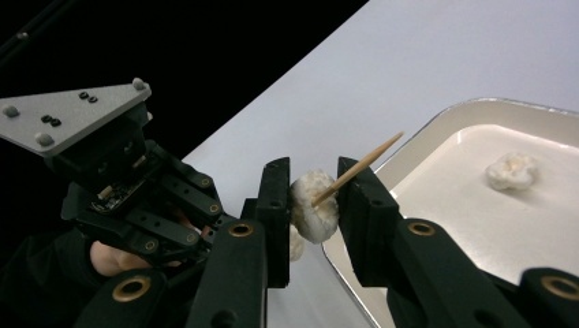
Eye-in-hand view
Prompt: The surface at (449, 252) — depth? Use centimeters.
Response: about 6 centimeters

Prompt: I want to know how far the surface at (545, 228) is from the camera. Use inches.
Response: about 6 inches

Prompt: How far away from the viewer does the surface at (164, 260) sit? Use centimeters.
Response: about 17 centimeters

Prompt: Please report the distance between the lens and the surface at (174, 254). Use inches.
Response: about 7 inches

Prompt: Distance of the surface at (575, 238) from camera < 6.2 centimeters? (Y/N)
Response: N

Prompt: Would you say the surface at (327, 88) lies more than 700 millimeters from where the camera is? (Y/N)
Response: N

